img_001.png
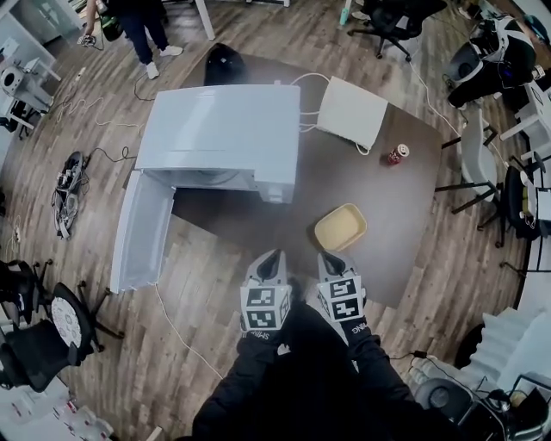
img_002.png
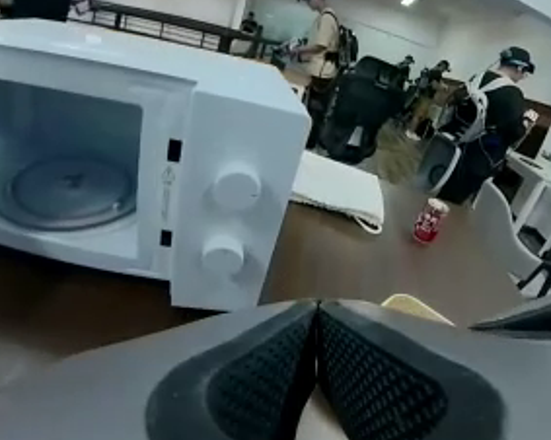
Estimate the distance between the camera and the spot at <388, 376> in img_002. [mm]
roughly 71 mm

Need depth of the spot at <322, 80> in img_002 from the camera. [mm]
roughly 2386 mm

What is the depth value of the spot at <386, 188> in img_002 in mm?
roughly 769 mm

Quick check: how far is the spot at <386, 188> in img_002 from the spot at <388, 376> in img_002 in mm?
roughly 761 mm

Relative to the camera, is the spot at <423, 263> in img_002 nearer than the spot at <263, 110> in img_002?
no

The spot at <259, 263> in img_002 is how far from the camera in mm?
roughly 300 mm

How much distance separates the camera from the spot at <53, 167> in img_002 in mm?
roughly 404 mm

